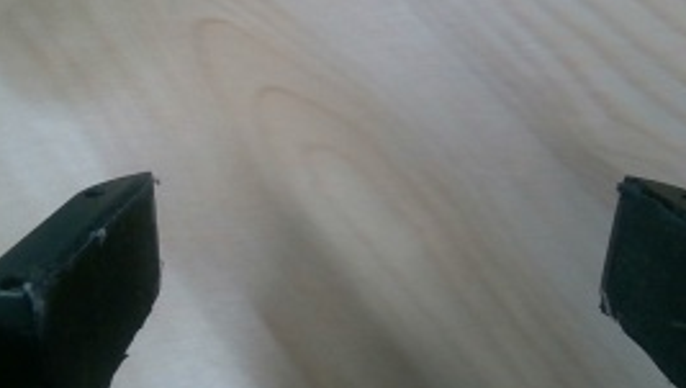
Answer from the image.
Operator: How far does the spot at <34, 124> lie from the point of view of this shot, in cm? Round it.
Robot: 16 cm
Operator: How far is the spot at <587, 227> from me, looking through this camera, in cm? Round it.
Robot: 14 cm
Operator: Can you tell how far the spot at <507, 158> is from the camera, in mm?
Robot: 142 mm
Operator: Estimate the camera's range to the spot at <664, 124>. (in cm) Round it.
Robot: 14 cm
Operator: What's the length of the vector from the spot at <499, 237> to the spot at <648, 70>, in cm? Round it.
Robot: 6 cm
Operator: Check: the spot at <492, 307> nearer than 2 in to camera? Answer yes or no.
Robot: no
